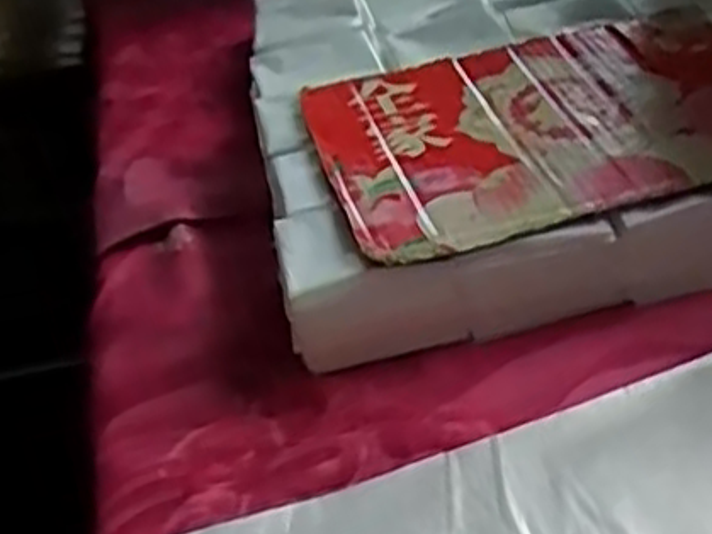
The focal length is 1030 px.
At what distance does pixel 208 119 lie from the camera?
0.73 meters

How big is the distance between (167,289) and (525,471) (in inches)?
9.05

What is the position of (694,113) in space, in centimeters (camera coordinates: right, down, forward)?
(19.2, -8.7, 57.2)

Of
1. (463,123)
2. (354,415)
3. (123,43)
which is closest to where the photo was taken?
(354,415)

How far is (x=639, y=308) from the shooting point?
53.5 cm

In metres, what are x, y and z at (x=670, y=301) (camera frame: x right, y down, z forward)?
(0.166, 0.018, 0.533)

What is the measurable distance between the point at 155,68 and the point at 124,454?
37.4cm

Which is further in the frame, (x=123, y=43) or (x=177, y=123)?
(x=123, y=43)

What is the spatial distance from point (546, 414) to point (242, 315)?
0.18 meters

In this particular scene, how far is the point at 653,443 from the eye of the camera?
0.45 metres

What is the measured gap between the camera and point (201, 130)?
732mm

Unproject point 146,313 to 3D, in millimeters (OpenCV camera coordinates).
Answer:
(-115, 26, 577)

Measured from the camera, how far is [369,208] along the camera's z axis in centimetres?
53.5

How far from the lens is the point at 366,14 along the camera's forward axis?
2.329ft

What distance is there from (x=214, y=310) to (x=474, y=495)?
7.89 inches

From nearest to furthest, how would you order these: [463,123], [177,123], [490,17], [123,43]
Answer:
[463,123], [490,17], [177,123], [123,43]

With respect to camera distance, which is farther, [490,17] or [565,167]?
[490,17]

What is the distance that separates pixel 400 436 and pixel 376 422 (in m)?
0.02

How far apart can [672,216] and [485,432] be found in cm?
14.3

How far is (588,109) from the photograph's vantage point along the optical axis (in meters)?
0.58

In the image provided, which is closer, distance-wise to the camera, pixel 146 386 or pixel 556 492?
pixel 556 492

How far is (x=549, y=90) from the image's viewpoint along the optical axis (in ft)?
1.96

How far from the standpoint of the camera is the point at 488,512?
0.44 metres
